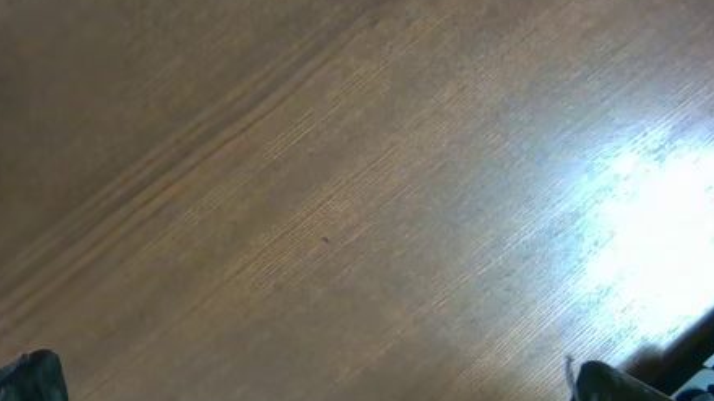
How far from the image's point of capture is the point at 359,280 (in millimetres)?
370

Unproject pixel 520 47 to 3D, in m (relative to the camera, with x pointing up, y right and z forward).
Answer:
(0.108, 0.114, 0.376)

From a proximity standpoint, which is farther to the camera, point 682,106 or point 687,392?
point 682,106

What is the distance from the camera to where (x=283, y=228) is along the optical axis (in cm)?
36.4

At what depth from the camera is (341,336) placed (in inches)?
14.56

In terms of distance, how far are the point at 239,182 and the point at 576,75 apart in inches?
9.82

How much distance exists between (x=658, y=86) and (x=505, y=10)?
0.12m

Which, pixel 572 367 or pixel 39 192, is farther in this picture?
pixel 572 367

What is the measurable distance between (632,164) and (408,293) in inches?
7.25

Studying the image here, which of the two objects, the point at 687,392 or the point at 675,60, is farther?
the point at 675,60

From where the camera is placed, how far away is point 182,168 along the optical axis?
0.36m

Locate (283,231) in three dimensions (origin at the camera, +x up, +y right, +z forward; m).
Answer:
(-0.021, -0.052, 0.364)

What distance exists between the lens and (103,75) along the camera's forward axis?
35.0 centimetres

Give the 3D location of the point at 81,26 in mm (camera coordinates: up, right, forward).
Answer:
(120, -190, 347)

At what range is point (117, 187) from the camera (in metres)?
0.35

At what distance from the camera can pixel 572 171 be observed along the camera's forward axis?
38.2 centimetres

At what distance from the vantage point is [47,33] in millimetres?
346

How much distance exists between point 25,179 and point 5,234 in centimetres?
4.1

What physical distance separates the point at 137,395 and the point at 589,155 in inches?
14.17

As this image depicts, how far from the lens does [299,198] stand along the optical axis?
364 mm

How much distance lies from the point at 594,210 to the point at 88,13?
1.247 feet
